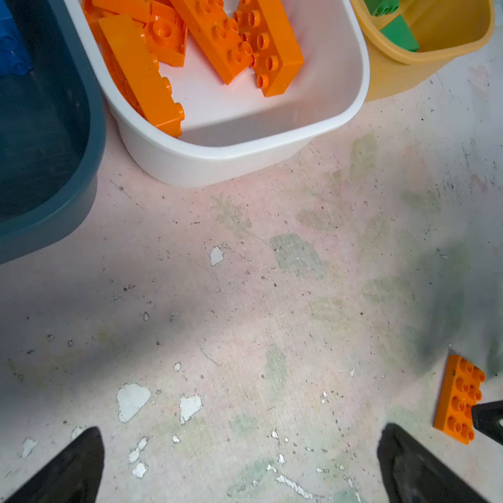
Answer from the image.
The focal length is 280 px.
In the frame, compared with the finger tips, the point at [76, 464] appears lower.
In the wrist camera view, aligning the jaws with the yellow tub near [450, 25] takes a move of 187mm to the right and 158mm up.
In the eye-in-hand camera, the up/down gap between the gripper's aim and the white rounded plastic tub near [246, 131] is 81mm up.
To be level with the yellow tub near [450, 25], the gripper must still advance 248mm.
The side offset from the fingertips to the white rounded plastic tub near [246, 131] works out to 8mm to the right.
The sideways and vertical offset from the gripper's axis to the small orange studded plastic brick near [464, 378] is 200mm to the right and 100mm down.
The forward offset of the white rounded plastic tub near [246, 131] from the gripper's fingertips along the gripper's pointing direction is 175mm.
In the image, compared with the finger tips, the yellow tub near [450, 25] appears higher.
